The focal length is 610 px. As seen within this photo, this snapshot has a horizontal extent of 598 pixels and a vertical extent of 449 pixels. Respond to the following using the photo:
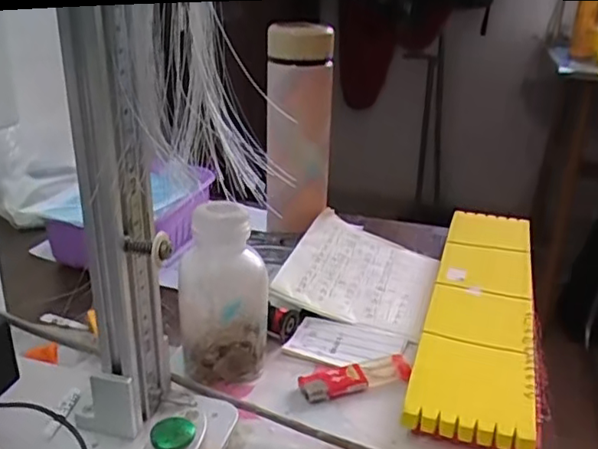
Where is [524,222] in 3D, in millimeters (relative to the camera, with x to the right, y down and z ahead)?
(233, -2, 631)

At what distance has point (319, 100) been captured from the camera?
573 millimetres

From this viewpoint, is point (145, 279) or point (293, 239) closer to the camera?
point (145, 279)

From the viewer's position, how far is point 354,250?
0.596m

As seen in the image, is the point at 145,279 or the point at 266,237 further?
the point at 266,237

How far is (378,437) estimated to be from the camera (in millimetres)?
397

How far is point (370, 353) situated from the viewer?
475 mm

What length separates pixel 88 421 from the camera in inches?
14.36

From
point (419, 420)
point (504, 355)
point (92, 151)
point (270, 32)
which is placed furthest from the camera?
point (270, 32)

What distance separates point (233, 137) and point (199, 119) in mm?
39

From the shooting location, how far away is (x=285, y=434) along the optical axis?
396mm

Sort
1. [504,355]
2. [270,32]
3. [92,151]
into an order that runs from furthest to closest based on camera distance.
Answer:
[270,32], [504,355], [92,151]

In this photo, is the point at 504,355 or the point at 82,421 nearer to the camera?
the point at 82,421

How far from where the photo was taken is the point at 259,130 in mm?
607

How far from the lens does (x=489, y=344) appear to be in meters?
0.449

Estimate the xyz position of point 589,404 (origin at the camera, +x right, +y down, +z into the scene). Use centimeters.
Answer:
(62.2, 38.7, 131.0)

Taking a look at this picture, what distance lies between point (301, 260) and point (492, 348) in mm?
185

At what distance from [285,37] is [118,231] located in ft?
0.938

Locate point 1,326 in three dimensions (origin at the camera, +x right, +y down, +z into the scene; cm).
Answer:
(-14.9, 5.1, 30.4)

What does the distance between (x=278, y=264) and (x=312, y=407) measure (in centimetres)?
20.2

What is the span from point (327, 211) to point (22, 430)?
1.115 ft

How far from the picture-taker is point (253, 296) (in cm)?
43.1

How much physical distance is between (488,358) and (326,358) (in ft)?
0.394
